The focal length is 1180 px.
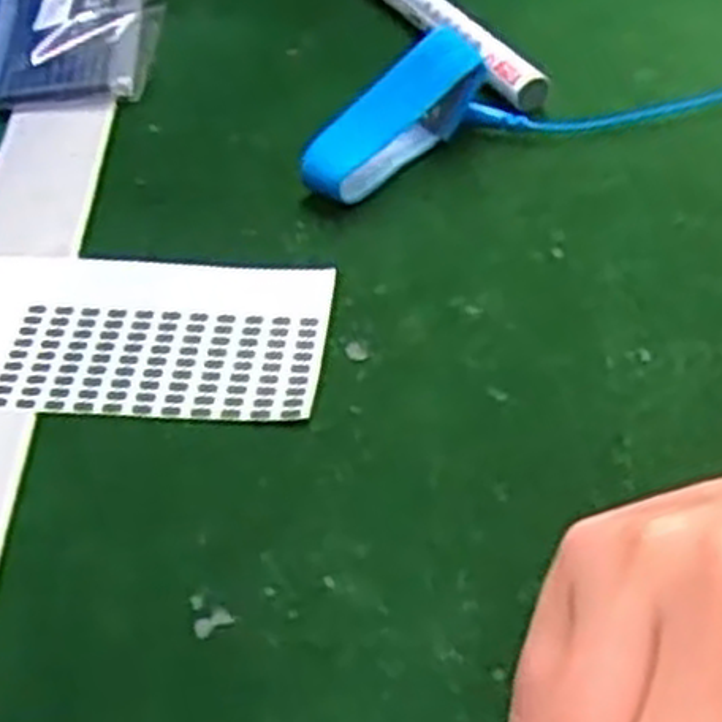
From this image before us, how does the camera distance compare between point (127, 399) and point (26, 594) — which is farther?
point (127, 399)

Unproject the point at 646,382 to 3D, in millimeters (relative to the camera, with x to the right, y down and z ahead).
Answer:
(79, 6, 333)

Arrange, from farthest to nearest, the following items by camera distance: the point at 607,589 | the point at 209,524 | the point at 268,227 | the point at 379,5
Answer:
the point at 379,5 → the point at 268,227 → the point at 209,524 → the point at 607,589

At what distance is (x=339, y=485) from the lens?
31.0cm

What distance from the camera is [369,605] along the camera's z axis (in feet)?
0.926

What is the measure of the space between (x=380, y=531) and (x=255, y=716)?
0.189ft

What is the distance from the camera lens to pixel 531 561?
29.2 centimetres

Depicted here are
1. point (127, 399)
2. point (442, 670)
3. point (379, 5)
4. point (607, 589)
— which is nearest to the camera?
point (607, 589)

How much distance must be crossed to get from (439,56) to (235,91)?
0.093 m

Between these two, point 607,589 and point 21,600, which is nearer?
point 607,589

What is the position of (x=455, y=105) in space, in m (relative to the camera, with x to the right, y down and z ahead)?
(0.033, -0.089, 0.413)

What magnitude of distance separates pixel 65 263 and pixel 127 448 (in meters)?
0.082

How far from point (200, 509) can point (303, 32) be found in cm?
24.9

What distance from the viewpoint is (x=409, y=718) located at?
0.262m

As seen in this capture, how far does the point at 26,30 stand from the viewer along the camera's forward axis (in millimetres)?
458

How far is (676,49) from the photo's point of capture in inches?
18.03

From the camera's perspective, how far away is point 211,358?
0.344 m

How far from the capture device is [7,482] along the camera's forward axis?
12.48 inches

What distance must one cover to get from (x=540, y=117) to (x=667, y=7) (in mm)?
108

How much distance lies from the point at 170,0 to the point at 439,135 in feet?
0.502

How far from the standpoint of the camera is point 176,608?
0.930ft

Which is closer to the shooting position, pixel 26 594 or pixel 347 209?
pixel 26 594

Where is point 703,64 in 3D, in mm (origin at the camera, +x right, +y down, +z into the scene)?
(128, -111, 447)
